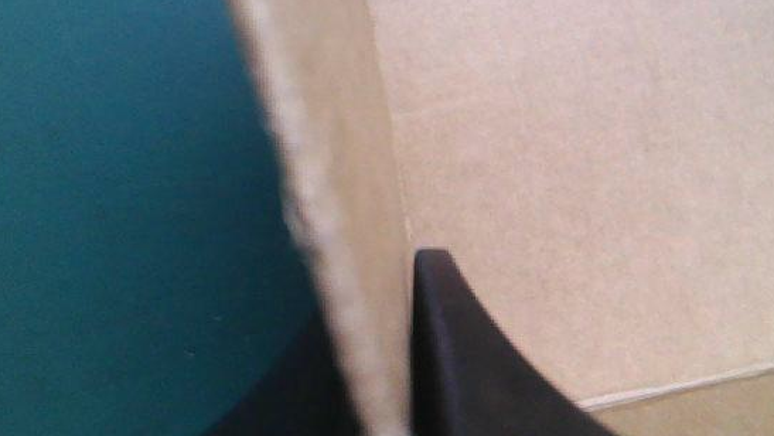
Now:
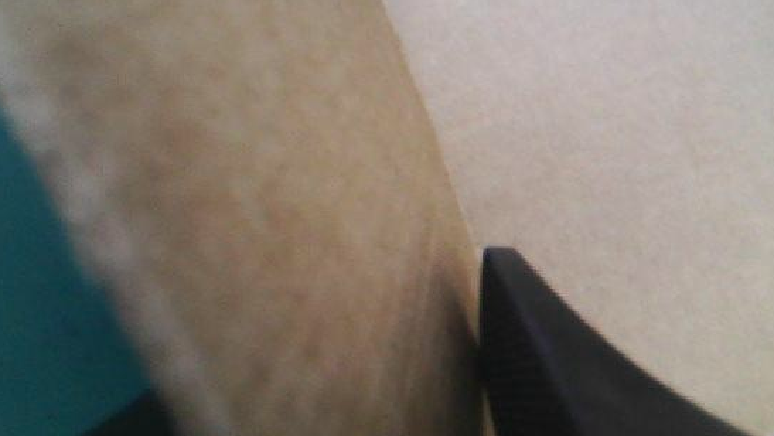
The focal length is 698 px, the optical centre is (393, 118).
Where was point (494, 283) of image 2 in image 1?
on the gripper
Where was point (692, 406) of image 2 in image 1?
on the gripper
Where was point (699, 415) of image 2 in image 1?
on the gripper
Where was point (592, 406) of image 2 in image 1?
on the gripper
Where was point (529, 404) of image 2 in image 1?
on the gripper
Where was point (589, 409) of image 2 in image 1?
on the gripper
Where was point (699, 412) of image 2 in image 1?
on the gripper
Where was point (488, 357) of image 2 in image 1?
on the gripper
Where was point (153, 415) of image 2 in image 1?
on the gripper
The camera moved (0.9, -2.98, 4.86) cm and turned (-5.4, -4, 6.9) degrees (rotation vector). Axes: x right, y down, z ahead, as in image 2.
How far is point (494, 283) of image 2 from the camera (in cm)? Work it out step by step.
In image 1: it moves with the camera, so can't triangulate
Depth by eye ≈ 10.4 cm
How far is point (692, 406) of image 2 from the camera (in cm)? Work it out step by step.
In image 1: it moves with the camera, so can't triangulate
Depth by eye ≈ 7.3 cm
